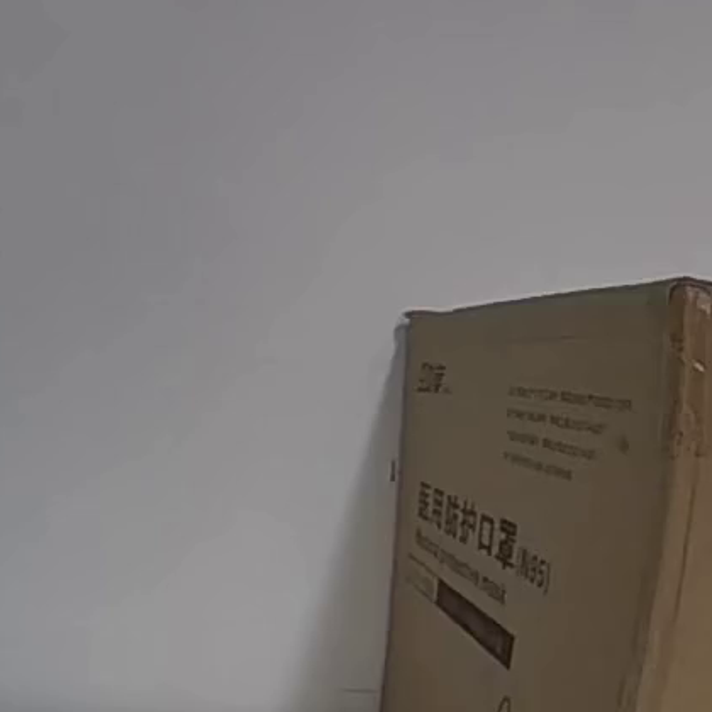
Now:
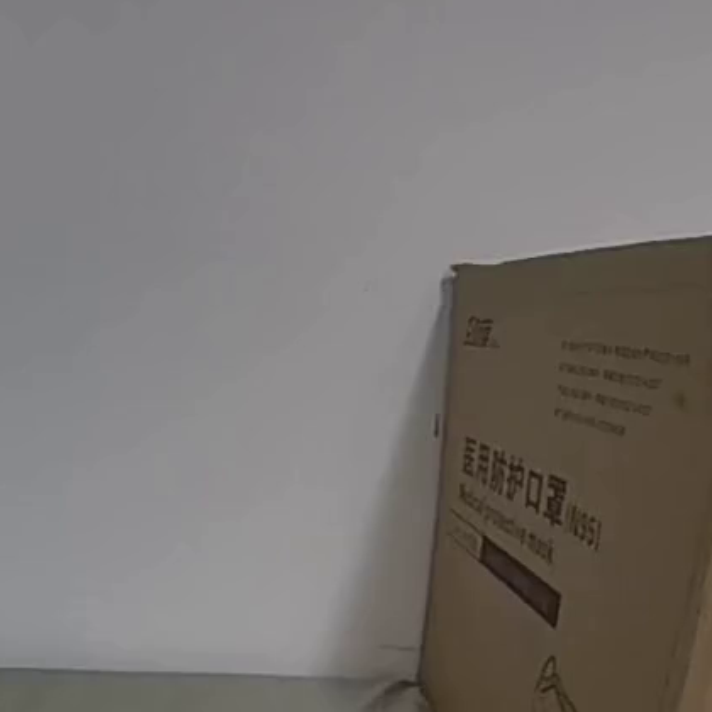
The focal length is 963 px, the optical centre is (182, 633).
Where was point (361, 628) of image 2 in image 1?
[323, 671]
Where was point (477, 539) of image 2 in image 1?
[433, 583]
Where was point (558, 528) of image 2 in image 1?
[510, 570]
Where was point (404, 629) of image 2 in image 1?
[365, 672]
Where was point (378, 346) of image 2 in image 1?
[335, 394]
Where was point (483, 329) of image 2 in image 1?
[436, 376]
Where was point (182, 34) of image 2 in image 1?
[140, 89]
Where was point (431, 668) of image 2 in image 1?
[391, 710]
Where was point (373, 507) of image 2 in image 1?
[333, 552]
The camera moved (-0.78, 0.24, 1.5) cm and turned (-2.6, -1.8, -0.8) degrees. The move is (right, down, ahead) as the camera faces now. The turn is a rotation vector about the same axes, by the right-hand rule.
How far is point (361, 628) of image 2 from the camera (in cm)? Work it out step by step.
Same point in image 1: (323, 671)
Lens distortion: small
Corrected for the turn = (323, 671) rotated by (2.6, 1.8, 0.8) degrees = (354, 630)
Shift in x = 354 - 361 = -7 px, too small to triangulate
Depth by eye ~ 117.7 cm
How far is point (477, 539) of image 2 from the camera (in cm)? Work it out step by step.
Same point in image 1: (433, 583)
Lens distortion: too large to triangulate
Depth by eye ~ 95.1 cm
